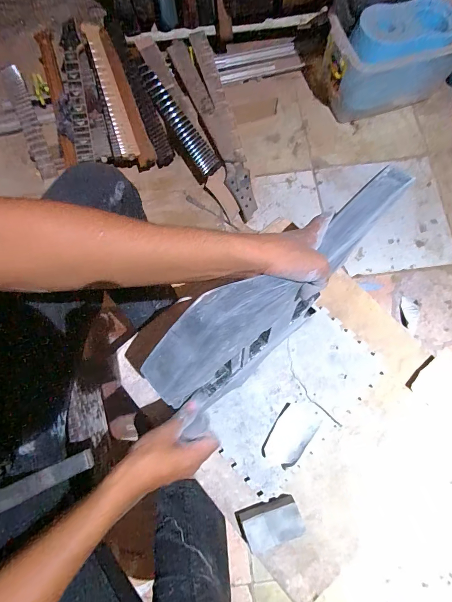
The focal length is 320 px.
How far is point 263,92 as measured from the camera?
1.137 m

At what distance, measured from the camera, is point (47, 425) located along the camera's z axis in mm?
408

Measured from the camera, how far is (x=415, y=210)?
1052 millimetres

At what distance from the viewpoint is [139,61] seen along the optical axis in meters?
1.049

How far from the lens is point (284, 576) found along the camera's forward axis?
0.495m

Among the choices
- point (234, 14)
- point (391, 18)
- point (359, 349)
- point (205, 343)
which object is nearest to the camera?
point (205, 343)

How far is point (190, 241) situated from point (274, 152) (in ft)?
3.089

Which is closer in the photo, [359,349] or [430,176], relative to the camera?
[359,349]

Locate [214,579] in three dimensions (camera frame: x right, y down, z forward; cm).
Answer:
(-1.8, 40.5, 45.7)

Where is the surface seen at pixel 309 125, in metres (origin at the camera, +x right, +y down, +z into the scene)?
(0.290, -0.611, 1.130)

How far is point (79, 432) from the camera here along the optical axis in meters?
0.501

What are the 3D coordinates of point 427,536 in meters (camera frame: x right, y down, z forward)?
(0.540, 0.638, 0.866)

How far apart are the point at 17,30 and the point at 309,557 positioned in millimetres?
1671

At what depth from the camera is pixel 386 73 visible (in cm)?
98.8

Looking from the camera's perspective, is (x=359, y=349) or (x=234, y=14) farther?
(x=234, y=14)

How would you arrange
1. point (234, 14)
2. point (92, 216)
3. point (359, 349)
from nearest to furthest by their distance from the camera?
point (92, 216) < point (359, 349) < point (234, 14)

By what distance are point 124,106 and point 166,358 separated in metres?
1.020

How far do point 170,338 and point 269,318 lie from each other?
119 mm

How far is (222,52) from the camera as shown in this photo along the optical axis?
47.33 inches

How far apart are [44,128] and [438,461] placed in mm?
1551

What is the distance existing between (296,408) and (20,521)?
406mm

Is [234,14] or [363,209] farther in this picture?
[234,14]

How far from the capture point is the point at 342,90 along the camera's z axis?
1053 mm
